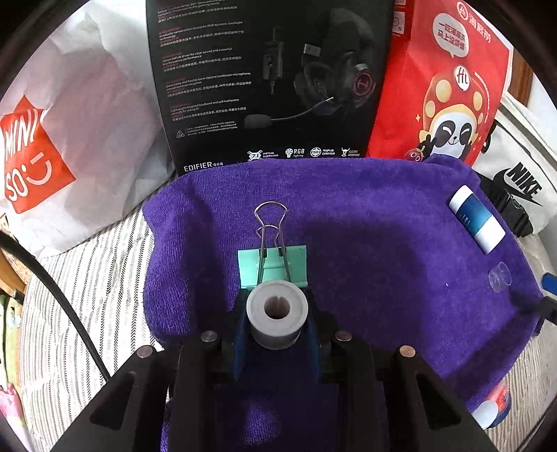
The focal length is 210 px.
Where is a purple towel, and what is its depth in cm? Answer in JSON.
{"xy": [366, 250], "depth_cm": 14.9}
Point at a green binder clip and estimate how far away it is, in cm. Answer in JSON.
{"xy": [273, 264], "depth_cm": 12.5}
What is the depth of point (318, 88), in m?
0.149
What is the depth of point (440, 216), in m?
0.176
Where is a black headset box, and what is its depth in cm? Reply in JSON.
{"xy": [265, 83], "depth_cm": 14.0}
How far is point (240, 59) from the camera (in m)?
0.118
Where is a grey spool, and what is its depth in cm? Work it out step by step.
Position in the image: (277, 311)
Opposite edges: (249, 321), (308, 307)
Apparent size = sqrt((308 - 249)^2 + (321 - 307)^2) = 61 px
True size ≈ 2.7 cm
Depth = focal length * true size / apparent size = 210 * 2.7 / 61 = 9.3 cm
